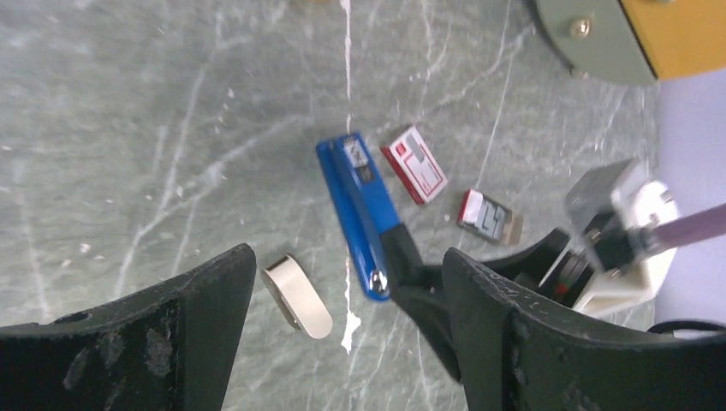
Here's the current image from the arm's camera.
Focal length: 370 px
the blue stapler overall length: 11.5 centimetres
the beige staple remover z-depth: 27.2 centimetres
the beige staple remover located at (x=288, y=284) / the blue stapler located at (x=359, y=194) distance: 8.5 centimetres
